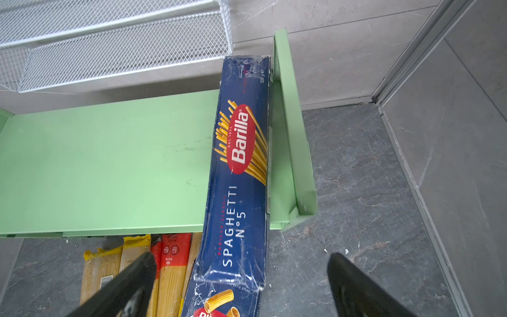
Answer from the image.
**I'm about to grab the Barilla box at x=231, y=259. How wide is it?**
The Barilla box at x=231, y=259: about 66 mm.

